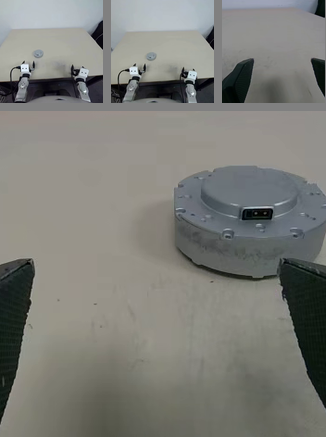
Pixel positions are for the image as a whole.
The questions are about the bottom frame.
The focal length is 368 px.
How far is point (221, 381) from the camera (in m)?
0.140
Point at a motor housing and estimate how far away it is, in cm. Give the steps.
Pixel: (239, 253)
Edge pixels: (174, 209), (325, 232)
Size in pixels = √((325 − 174)² + (232 − 209)²) = 153 px
True size ≈ 7.7 cm
Distance = focal length × true size / size in pixels = 368 × 7.7 / 153 = 18.5 cm
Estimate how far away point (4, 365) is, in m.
0.077
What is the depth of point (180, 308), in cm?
17.3
